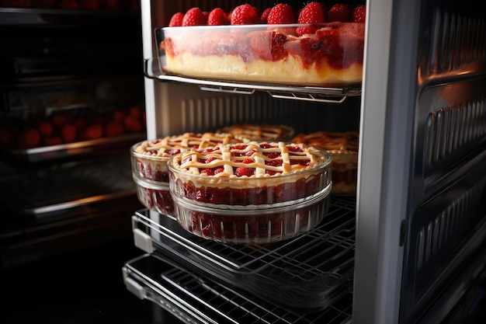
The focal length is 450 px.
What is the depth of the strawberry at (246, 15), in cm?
79.6
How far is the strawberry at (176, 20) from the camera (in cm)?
90.2
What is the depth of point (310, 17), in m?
0.717
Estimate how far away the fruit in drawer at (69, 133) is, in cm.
164.9
